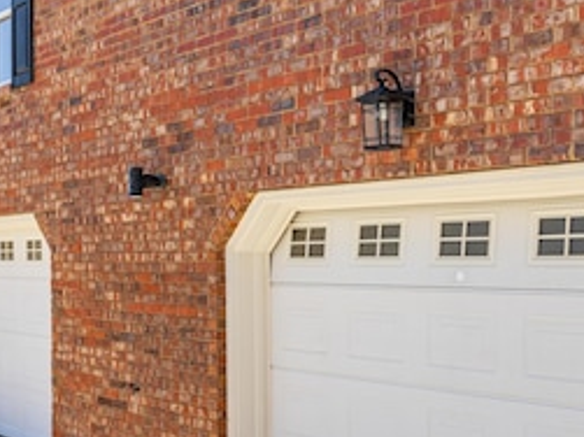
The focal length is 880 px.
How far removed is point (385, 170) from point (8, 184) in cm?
448

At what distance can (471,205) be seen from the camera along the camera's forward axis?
16.7ft

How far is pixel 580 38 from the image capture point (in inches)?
167

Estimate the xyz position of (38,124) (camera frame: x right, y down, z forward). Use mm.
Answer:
(-2285, -853, 7708)

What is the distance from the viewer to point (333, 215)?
578 centimetres

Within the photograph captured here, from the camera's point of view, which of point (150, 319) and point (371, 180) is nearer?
point (371, 180)

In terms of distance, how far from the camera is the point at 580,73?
4228 mm

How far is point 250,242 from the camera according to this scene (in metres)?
5.97

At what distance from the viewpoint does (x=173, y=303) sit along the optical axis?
6284 mm

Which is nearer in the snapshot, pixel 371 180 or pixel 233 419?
pixel 371 180

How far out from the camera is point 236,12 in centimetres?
586

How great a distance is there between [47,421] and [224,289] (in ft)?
10.8

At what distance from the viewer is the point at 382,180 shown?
498 cm

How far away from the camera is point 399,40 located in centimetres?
492

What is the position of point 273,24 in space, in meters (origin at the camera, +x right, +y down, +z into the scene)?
(-0.13, -1.22, 5.58)

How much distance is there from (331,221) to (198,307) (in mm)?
1108

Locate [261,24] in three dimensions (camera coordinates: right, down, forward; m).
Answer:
(-0.21, -1.24, 5.66)

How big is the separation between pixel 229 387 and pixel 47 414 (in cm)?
309

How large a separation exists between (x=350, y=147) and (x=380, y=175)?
0.91 ft

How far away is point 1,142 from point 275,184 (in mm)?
3884
